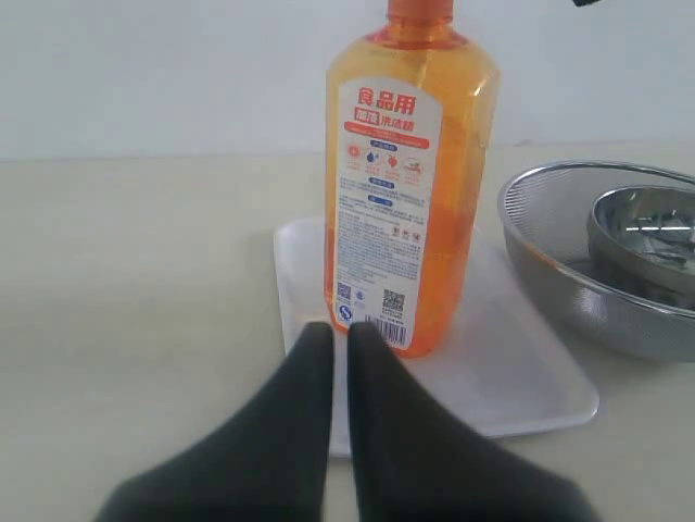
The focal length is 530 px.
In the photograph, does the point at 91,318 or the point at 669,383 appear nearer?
the point at 669,383

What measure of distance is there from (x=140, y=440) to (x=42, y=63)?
0.449 meters

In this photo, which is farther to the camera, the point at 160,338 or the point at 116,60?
the point at 116,60

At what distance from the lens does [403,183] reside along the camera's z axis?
0.312 meters

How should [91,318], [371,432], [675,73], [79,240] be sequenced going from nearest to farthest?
[371,432] → [91,318] → [79,240] → [675,73]

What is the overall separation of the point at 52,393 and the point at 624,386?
381mm

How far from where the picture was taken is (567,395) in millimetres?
359

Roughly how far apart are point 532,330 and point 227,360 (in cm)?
22.9

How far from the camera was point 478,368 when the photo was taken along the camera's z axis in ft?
1.237

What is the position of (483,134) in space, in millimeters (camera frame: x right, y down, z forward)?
(79, -58, 305)

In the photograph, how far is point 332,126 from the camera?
0.321m

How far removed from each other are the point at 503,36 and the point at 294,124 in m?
0.264

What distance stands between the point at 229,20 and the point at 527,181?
13.92 inches

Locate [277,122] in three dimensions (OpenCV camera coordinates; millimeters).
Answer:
(-82, -139, 651)

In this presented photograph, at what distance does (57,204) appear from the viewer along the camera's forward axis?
0.559m

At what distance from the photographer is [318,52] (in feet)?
1.998

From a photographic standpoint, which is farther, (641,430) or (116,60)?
(116,60)

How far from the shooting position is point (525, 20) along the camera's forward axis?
615 mm

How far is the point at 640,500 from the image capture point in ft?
0.973

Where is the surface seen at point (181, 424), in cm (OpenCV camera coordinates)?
(-10.0, 11.5, 33.1)

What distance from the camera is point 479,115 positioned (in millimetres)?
288

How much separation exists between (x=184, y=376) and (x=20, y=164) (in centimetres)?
42.7

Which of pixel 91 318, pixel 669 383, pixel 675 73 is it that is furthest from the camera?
pixel 675 73
